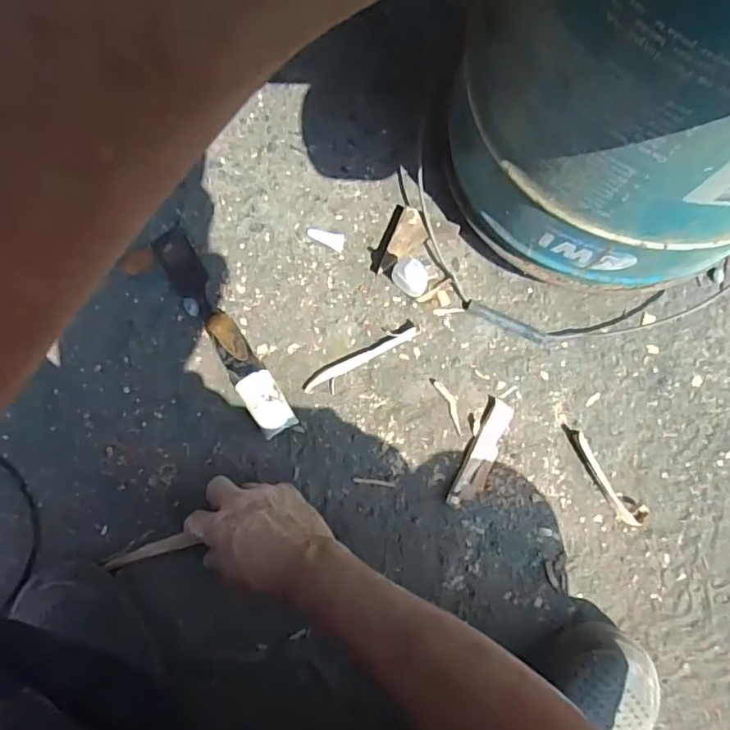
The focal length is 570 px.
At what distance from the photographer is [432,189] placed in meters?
0.554

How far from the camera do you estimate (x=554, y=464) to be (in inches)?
21.07

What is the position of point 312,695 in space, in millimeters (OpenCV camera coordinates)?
(-48, 304, 529)

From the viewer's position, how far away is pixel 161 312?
0.559 m

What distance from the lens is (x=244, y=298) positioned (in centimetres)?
55.3

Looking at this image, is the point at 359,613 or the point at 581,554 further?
the point at 581,554

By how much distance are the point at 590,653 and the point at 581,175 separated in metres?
0.381

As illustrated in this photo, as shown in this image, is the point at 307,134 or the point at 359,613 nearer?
the point at 359,613

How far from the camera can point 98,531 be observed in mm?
542

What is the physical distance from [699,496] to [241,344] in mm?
444

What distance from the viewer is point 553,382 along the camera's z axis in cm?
54.1

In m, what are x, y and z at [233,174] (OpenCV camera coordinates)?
(-0.128, -0.186, 0.559)

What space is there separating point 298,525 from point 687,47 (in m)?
0.382

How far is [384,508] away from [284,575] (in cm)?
14.1

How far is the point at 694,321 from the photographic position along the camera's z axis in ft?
1.781

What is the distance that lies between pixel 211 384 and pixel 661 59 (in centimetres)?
43.3

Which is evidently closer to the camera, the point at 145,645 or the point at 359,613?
the point at 359,613

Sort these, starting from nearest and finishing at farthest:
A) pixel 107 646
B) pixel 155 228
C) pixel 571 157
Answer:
pixel 571 157
pixel 107 646
pixel 155 228

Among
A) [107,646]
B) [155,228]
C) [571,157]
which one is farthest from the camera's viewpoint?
[155,228]

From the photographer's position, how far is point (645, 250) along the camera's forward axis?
0.417 metres

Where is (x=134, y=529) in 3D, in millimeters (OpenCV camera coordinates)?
(-216, 155, 540)

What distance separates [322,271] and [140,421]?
0.226 metres

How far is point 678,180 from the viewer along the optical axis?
322 mm
